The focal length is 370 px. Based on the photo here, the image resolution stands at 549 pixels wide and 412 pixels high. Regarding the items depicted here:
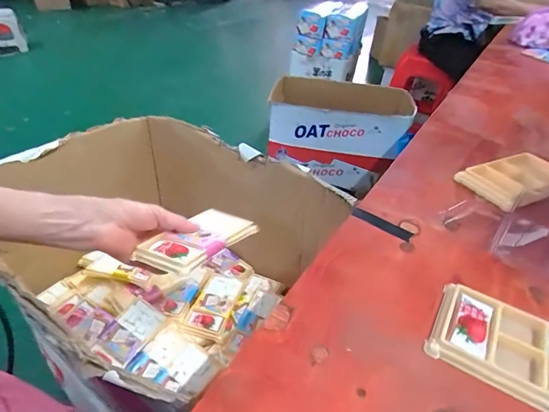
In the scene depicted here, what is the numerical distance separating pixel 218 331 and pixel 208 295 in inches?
3.25

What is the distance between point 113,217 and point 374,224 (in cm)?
27.4

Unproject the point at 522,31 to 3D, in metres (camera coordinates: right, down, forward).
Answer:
(0.823, -0.579, 1.227)

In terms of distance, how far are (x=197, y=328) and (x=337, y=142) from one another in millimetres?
1033

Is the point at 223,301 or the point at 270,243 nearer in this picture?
the point at 223,301

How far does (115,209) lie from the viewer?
0.369 m

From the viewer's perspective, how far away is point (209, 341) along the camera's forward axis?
2.034 ft

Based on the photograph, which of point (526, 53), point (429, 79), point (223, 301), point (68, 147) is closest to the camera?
point (223, 301)

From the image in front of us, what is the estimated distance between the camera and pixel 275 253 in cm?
73.6

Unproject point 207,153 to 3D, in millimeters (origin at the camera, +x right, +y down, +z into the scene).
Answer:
(-135, -107, 741)

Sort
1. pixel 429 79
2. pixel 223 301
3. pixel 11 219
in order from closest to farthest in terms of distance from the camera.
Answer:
pixel 11 219, pixel 223 301, pixel 429 79

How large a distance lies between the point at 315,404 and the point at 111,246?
250mm

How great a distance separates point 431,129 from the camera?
623 millimetres

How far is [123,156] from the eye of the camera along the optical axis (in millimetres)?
810

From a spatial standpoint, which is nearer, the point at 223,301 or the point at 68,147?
the point at 223,301

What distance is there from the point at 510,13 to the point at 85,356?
74.26 inches

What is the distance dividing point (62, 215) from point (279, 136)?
4.115ft

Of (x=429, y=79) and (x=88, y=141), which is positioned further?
(x=429, y=79)

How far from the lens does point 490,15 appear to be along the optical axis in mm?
1581

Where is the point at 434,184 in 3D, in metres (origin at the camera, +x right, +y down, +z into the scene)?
(0.214, -0.028, 0.493)

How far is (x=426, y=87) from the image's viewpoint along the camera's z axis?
7.349ft

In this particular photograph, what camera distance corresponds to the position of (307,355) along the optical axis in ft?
0.891

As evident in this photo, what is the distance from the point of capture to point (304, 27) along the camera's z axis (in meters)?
2.455
